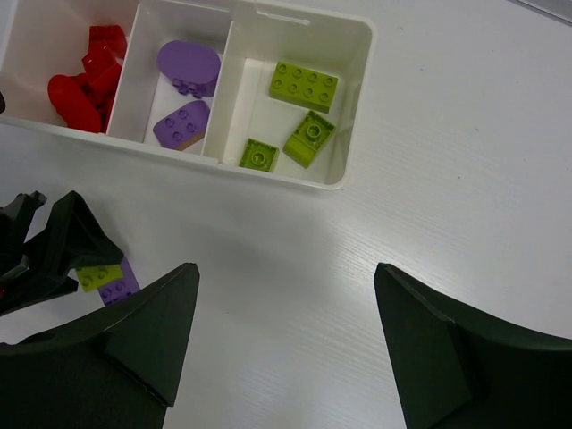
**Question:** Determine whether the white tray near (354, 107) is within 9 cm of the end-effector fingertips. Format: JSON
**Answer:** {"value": false}

